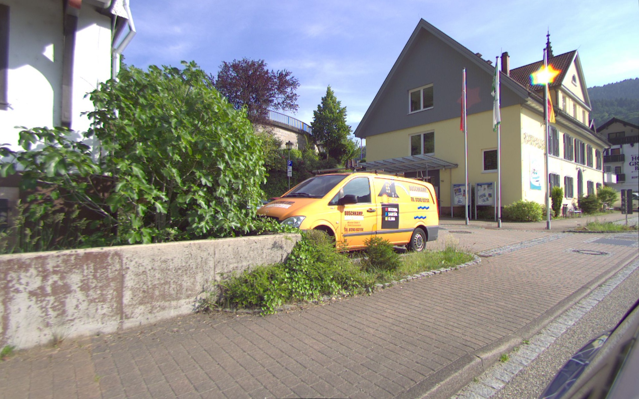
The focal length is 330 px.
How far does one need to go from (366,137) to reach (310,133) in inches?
483

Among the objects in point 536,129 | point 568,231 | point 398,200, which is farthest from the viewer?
point 536,129

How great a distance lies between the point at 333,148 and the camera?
40462 mm

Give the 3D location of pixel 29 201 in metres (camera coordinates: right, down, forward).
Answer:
(-3.66, 0.07, 4.22)

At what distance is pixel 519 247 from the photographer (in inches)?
374

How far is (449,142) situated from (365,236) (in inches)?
772

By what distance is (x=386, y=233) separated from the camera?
7.38 meters

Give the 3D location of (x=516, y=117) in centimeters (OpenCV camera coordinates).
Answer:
(1183, -444, 1945)

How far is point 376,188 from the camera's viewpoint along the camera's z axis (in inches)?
287

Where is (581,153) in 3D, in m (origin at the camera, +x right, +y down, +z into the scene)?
(22.45, -3.43, 27.88)

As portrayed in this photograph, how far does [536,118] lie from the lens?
2065cm

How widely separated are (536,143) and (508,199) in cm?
404

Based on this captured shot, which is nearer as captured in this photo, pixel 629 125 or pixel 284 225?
pixel 284 225

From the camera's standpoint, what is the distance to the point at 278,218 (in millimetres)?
6211

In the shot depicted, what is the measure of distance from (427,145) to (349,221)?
74.5ft

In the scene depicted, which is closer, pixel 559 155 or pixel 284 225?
pixel 284 225

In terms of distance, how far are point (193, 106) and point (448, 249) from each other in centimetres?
603

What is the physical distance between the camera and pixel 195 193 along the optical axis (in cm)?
550

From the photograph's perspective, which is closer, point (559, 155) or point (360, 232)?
point (360, 232)

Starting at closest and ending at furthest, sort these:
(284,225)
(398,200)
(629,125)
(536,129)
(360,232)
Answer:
1. (284,225)
2. (360,232)
3. (398,200)
4. (536,129)
5. (629,125)

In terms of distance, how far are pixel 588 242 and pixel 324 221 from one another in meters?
9.35

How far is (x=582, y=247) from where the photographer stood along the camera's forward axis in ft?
31.4

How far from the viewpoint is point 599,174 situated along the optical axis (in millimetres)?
31508
